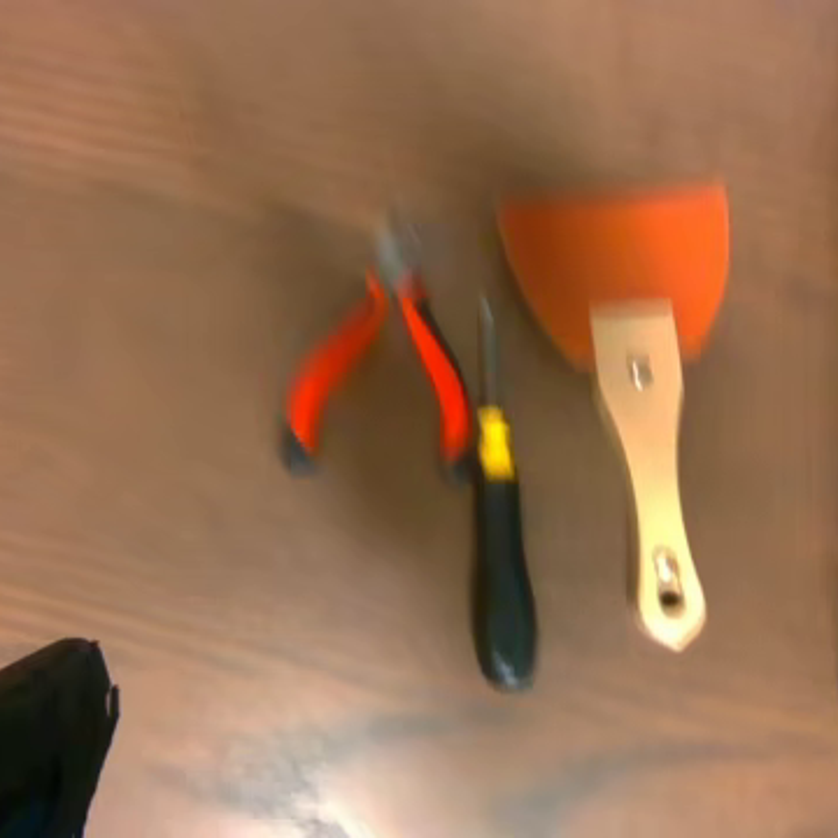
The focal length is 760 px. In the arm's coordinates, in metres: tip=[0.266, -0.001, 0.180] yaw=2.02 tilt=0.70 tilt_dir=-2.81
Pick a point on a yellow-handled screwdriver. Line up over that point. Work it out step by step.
Yellow-handled screwdriver: at (506, 627)
Spot straight below the gripper: (432, 630)
Offset right in the image ≈ 0.026 m
Offset up in the image ≈ 0.002 m
Image right, in the arm's axes = (cos(yaw), sin(yaw)) = (cos(2.02), sin(2.02)) = (-0.434, 0.901)
Image up, in the arm's axes = (-sin(yaw), cos(yaw)) = (-0.901, -0.434)
Move = offset right * image right + offset up * image up = 0.026 * (-0.434, 0.901) + 0.002 * (-0.901, -0.434) = (-0.013, 0.023) m
Target = tip + move = (0.266, -0.001) + (-0.013, 0.023) = (0.253, 0.022) m
Length of the move = sqrt((-0.013)^2 + 0.023^2) = 0.026 m
Already lined up (within 0.02 m)? 0.026 >= 0.02, so no
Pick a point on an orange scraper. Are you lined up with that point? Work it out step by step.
Orange scraper: at (620, 257)
Spot straight below the gripper: (432, 630)
Offset right in the image ≈ 0.073 m
Offset up in the image ≈ 0.148 m
Image right, in the arm's axes = (cos(yaw), sin(yaw)) = (cos(2.02), sin(2.02)) = (-0.434, 0.901)
Image up, in the arm's axes = (-sin(yaw), cos(yaw)) = (-0.901, -0.434)
Move = offset right * image right + offset up * image up = 0.073 * (-0.434, 0.901) + 0.148 * (-0.901, -0.434) = (-0.165, 0.002) m
Target = tip + move = (0.266, -0.001) + (-0.165, 0.002) = (0.101, 0.001) m
Length of the move = sqrt((-0.165)^2 + 0.002^2) = 0.165 m
Lined up (within 0.02 m)? 0.165 >= 0.02, so no
